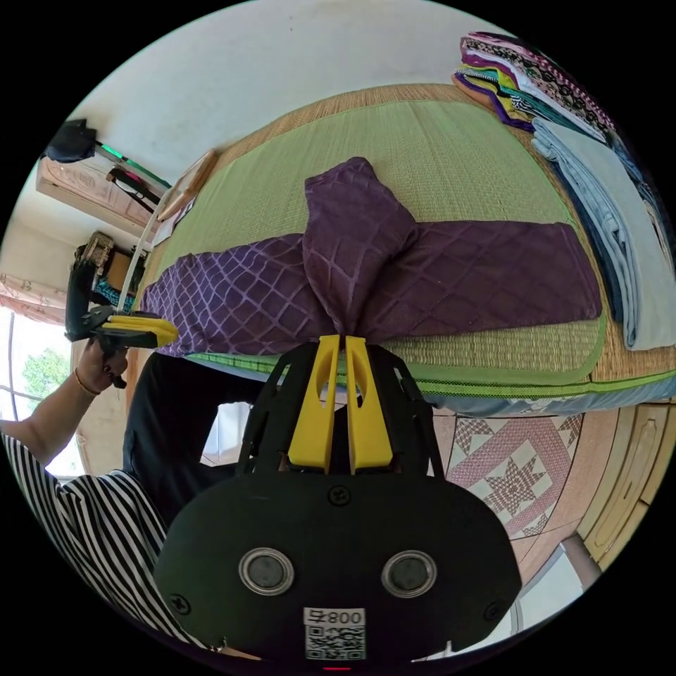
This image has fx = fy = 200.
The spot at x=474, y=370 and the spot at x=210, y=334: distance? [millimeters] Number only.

501

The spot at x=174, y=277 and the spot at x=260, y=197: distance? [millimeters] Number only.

412

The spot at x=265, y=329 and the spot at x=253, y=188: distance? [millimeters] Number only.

586

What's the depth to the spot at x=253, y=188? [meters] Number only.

0.530

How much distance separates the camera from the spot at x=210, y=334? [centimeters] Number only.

39.2

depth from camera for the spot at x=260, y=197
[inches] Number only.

19.6

